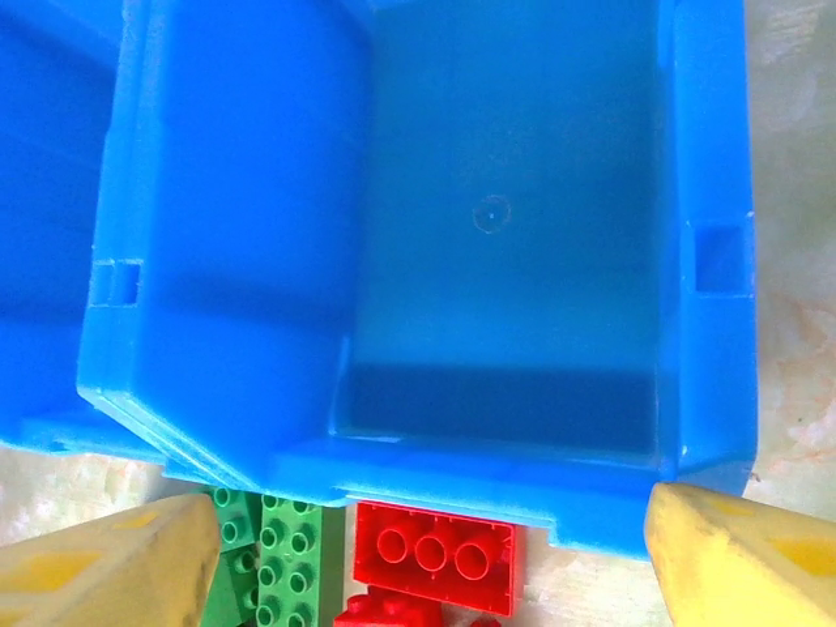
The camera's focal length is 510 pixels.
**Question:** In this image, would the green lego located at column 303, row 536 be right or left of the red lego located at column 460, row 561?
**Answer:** left

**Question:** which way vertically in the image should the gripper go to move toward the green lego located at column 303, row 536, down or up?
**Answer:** down

